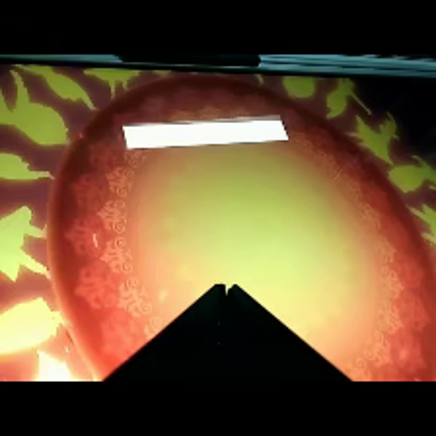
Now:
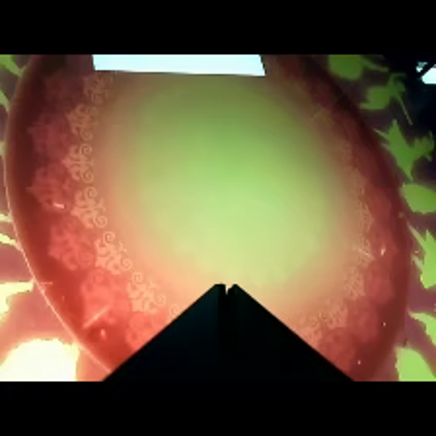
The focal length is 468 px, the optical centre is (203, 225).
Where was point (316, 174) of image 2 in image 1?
[340, 228]
